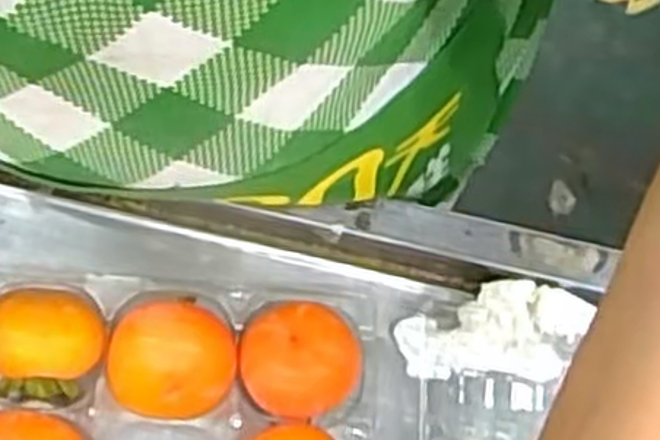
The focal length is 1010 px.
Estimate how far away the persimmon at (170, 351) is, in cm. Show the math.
Endpoints: (104, 358), (237, 358)
Actual span ≈ 5.4 cm
Span in pixels = 237 - 104 = 133 px
Distance from the camera = focal length * actual span / span in pixels = 1010 * 5.4 / 133 = 41.0 cm
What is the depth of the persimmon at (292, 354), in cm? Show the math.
Endpoints: (237, 359), (363, 359)
Actual span ≈ 5.2 cm
Span in pixels = 363 - 237 = 126 px
Distance from the camera = focal length * actual span / span in pixels = 1010 * 5.2 / 126 = 41.7 cm
